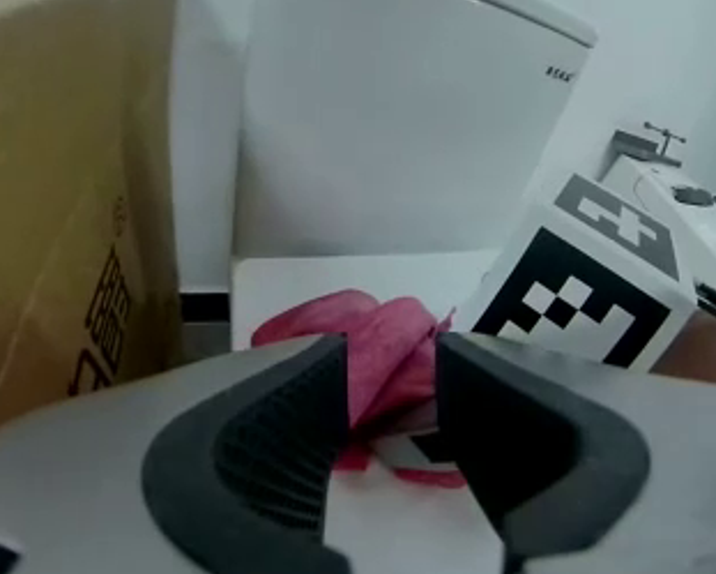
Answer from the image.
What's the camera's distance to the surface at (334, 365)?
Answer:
11.8 cm
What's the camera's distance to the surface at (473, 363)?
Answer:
10.1 cm
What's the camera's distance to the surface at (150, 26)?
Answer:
24.4 cm
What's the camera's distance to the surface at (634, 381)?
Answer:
7.5 cm
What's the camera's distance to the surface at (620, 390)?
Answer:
7.3 cm
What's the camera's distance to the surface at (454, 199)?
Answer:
38.1 cm
